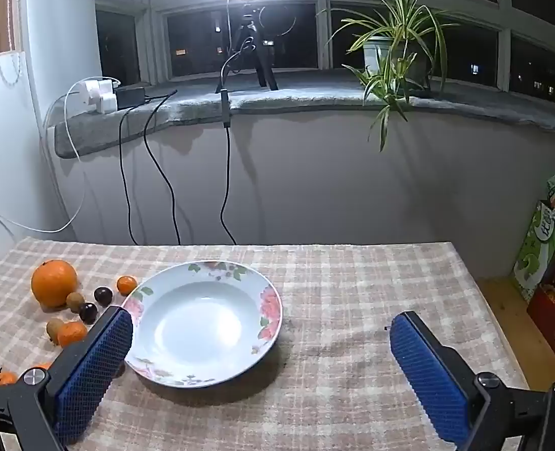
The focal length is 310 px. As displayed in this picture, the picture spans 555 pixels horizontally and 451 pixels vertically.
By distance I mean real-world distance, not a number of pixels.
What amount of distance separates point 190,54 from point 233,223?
93.6 centimetres

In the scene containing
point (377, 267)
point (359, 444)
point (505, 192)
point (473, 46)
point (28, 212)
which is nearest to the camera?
point (359, 444)

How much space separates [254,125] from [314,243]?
0.917 feet

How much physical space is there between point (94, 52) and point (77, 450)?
94.9 cm

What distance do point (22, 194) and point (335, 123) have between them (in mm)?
665

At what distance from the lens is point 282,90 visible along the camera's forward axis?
569 millimetres

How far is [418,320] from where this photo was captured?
0.099m

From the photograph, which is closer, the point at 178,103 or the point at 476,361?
the point at 476,361

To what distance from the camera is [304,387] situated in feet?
0.855

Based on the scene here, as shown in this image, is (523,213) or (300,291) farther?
(523,213)

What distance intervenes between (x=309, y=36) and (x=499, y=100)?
79.8cm

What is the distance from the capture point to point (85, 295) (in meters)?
0.368

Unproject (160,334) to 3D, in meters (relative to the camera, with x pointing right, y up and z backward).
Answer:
(-0.127, -0.120, -0.310)

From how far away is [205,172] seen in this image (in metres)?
0.597

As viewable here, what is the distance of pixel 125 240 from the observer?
69.1 cm

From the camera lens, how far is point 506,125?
503mm

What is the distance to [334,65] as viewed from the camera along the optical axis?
1147 millimetres

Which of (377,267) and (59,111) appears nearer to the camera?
(377,267)

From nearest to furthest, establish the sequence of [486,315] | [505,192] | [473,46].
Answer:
[486,315] → [505,192] → [473,46]

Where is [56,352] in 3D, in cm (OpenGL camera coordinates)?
(-25.9, -15.3, -27.9)

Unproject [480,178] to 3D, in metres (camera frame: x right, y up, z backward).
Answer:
(0.442, 0.100, -0.568)

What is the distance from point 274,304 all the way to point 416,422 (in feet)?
0.615

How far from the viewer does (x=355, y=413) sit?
232 millimetres
